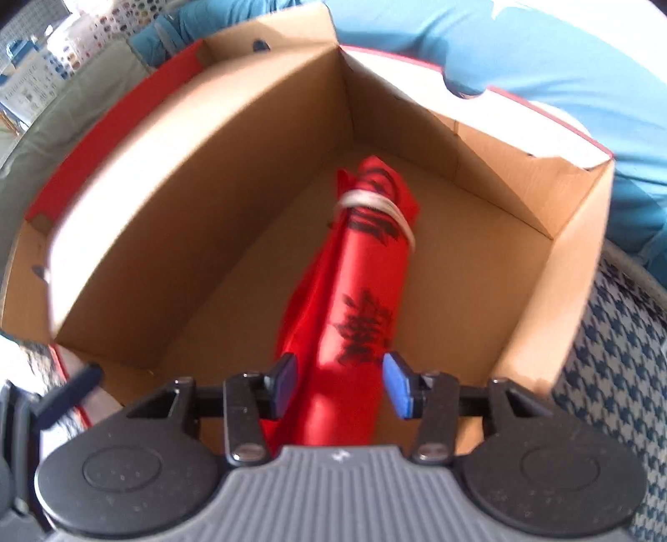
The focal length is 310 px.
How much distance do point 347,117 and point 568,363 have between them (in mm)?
305

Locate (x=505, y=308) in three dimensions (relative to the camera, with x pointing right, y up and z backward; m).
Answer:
(0.133, -0.017, -0.227)

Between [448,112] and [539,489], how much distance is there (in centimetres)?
24.4

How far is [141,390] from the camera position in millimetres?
194

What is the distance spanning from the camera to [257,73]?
0.221 metres

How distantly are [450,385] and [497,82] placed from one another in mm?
259

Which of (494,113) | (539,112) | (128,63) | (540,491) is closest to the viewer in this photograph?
(540,491)

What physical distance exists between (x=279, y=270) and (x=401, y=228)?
11.7cm

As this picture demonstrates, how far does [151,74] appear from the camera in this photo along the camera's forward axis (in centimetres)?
26.2

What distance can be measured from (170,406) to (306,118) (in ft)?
0.798

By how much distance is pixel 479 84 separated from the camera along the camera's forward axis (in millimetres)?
213

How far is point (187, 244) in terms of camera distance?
0.213m

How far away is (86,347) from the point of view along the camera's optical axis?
0.165 m

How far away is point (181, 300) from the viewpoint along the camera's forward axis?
0.235 meters

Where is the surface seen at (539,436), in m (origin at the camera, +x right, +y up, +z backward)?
(0.050, -0.038, -0.060)

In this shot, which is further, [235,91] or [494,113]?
[235,91]

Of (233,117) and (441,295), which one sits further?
(441,295)

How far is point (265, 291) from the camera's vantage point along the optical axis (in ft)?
0.850

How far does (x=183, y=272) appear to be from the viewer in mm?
222

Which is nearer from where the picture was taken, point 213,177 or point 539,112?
point 539,112

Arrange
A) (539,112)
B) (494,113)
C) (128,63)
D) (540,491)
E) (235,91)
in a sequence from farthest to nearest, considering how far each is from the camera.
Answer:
(128,63) > (235,91) > (494,113) > (539,112) > (540,491)

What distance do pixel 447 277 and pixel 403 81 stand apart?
6.52 inches

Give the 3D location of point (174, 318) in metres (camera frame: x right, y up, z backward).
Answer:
(-0.142, -0.026, -0.238)
